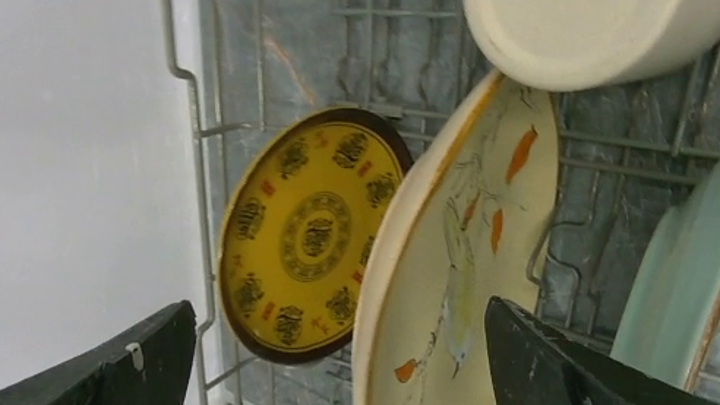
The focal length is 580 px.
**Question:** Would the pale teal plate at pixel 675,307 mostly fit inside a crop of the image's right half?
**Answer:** Yes

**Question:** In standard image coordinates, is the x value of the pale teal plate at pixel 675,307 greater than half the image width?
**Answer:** Yes

